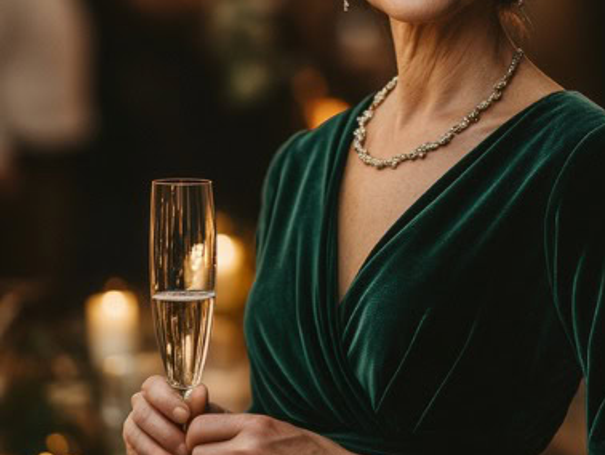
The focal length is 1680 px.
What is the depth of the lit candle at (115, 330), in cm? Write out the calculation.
Edges: (113, 288), (113, 370)
True span ~ 15.3 cm
Apparent span = 370 - 288 = 82 px
Depth = focal length * true span / apparent span = 1680 * 15.3 / 82 = 313.5 cm
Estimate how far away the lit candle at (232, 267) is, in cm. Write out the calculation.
Edges: (229, 235), (229, 312)
True span ~ 17.4 cm
Apparent span = 312 - 235 = 77 px
Depth = focal length * true span / apparent span = 1680 * 17.4 / 77 = 379.6 cm
